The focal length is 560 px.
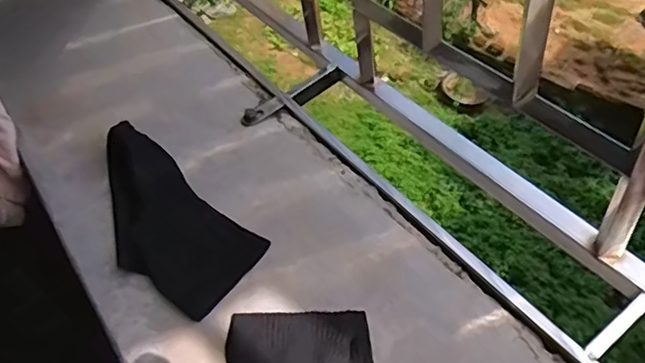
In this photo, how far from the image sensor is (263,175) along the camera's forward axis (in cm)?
57.9

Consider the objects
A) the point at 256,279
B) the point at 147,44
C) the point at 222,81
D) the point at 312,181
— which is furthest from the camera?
the point at 147,44

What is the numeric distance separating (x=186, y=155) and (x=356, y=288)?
259 millimetres

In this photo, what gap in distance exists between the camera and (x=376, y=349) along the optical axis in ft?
1.413

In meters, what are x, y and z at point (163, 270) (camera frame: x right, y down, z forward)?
(-0.145, 0.081, 0.510)

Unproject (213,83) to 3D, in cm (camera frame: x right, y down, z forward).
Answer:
(-13.5, -12.1, 68.5)

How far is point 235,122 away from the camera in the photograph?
0.634 meters

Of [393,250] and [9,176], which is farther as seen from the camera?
[9,176]

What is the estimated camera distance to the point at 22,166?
63.6cm

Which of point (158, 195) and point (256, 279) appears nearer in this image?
point (256, 279)

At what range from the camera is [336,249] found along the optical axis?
0.500m

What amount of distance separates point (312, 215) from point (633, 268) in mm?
276

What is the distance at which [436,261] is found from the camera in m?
0.486

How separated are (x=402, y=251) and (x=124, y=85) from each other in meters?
0.403

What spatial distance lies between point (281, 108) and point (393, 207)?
194mm

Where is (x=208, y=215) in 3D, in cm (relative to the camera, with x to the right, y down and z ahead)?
(-11.1, 3.3, 54.5)

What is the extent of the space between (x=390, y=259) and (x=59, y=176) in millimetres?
364

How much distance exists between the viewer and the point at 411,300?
458mm

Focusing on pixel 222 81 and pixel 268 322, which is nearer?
pixel 268 322

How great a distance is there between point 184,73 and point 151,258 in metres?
0.274

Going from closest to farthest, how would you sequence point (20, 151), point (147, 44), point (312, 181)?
point (312, 181) → point (20, 151) → point (147, 44)

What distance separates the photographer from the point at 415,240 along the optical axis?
503mm

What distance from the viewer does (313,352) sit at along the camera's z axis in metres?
0.420
